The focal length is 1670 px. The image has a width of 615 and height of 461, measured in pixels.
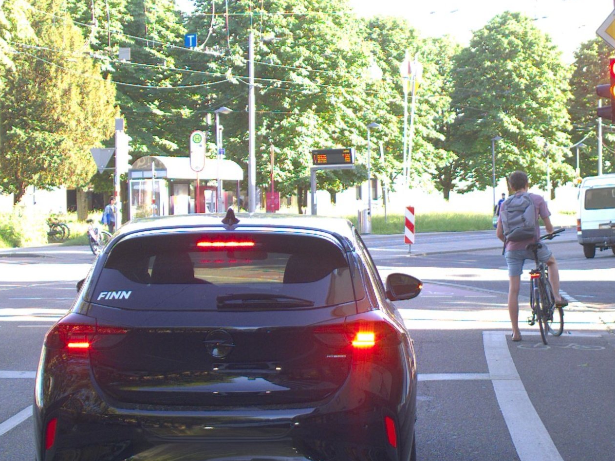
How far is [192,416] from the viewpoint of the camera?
6975mm

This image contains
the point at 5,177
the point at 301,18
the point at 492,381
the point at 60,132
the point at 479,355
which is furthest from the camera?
the point at 301,18

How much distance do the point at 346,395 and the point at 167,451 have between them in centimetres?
78

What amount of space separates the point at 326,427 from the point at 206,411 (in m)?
0.51

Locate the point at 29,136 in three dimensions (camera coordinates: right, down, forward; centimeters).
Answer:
(-1040, -349, 6266)

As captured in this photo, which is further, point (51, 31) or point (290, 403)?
point (51, 31)

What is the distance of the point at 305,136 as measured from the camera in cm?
7688

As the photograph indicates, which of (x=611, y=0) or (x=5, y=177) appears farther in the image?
(x=5, y=177)

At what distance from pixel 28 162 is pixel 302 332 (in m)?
58.9

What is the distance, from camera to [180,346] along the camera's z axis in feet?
22.8

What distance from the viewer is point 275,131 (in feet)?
248

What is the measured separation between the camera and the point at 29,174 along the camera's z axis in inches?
2624

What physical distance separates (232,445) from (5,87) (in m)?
50.3

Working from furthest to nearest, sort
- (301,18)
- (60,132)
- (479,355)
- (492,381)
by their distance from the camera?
(301,18) > (60,132) > (479,355) > (492,381)

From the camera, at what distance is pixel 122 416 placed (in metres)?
7.02

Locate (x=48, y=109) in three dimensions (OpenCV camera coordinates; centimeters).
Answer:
(-988, -457, 6390)

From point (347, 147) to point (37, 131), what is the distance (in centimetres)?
1891

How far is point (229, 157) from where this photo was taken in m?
62.7

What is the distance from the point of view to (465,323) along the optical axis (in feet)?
67.5

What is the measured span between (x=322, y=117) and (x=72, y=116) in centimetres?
1564

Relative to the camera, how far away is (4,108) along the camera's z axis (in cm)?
5520

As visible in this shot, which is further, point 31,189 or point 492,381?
point 31,189

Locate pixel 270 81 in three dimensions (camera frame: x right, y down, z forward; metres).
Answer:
(-1.66, -6.61, 74.57)
